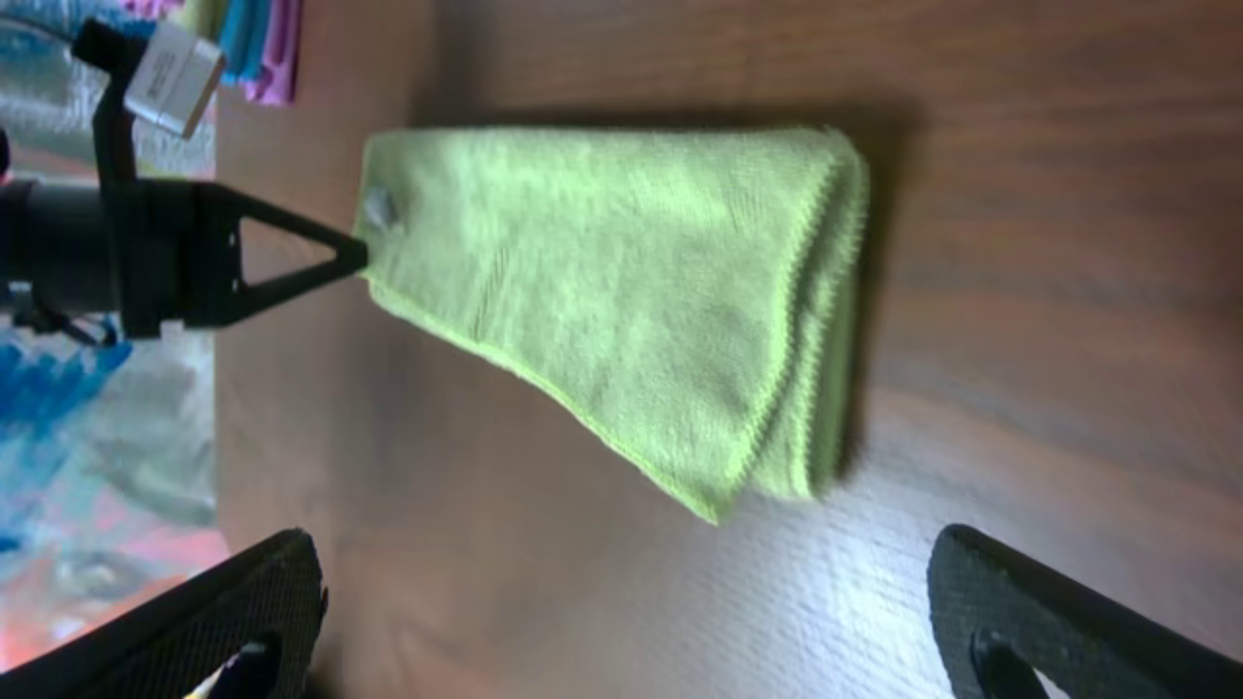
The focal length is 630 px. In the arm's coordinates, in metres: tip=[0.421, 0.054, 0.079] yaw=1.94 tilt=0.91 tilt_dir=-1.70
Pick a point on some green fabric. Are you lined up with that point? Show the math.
Green fabric: at (618, 259)
Going straight down, the gripper lands at: (889, 481)
Offset right in the picture ≈ -0.091 m
Offset up in the picture ≈ 0.060 m
Picture right, in the arm's axes = (cos(yaw), sin(yaw)) = (cos(1.94), sin(1.94)) = (-0.361, 0.933)
Picture up, in the arm's axes = (-sin(yaw), cos(yaw)) = (-0.933, -0.361)
Move = offset right × picture right + offset up × picture up = -0.091 × (-0.361, 0.933) + 0.060 × (-0.933, -0.361) = (-0.023, -0.107) m
Goal = tip + move = (0.421, 0.054) + (-0.023, -0.107) = (0.398, -0.053) m
Length of the move = √((-0.023)² + (-0.107)²) = 0.109 m
Lined up (within 0.02 m)? 0.109 ≥ 0.02, so no
